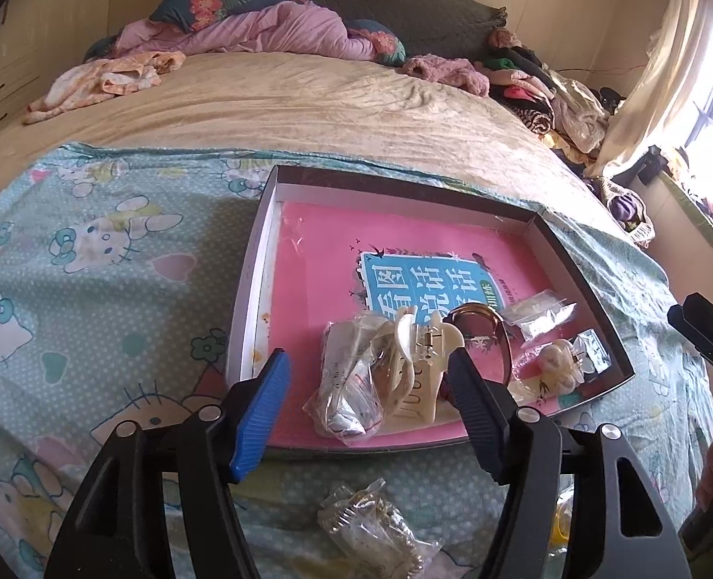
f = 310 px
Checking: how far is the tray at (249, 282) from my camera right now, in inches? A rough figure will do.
Around 7 in.
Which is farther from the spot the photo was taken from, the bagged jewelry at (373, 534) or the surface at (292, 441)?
The surface at (292, 441).
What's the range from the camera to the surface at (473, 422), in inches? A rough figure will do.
Around 3 in.
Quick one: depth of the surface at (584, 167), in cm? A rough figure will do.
Around 129 cm.
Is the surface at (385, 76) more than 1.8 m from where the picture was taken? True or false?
False.
